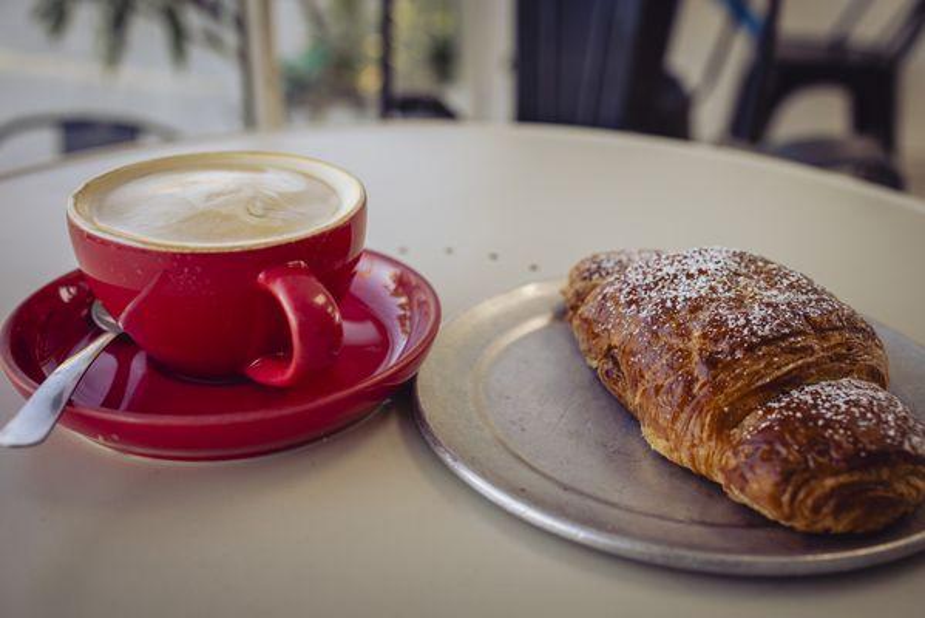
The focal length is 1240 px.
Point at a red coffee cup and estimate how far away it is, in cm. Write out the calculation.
Location: (229, 280)
Endpoints: (81, 268), (346, 289)
Span in pixels = √((346 − 81)² + (289 − 268)²) = 266 px
Actual span ≈ 8.5 cm
Distance from the camera = focal length × actual span / span in pixels = 1240 × 8.5 / 266 = 39.6 cm
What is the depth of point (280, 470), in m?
0.391
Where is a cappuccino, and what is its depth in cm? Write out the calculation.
Location: (213, 201)
Endpoints: (81, 207), (349, 204)
Span in pixels = √((349 − 81)² + (207 − 204)²) = 268 px
Actual span ≈ 9.1 cm
Distance from the camera = focal length × actual span / span in pixels = 1240 × 9.1 / 268 = 42.1 cm
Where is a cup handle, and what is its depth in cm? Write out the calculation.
Location: (301, 326)
Endpoints: (292, 383), (304, 264)
Span in pixels = √((304 − 292)² + (383 − 264)²) = 120 px
Actual span ≈ 3.7 cm
Distance from the camera = focal length × actual span / span in pixels = 1240 × 3.7 / 120 = 38.2 cm
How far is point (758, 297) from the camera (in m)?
0.404
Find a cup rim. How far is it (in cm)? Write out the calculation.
Location: (294, 159)
Endpoints: (68, 209), (365, 190)
Span in pixels = √((365 − 68)² + (209 − 190)²) = 298 px
Actual span ≈ 10.6 cm
Distance from the camera = focal length × actual span / span in pixels = 1240 × 10.6 / 298 = 44.1 cm
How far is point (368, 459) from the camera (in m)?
0.399
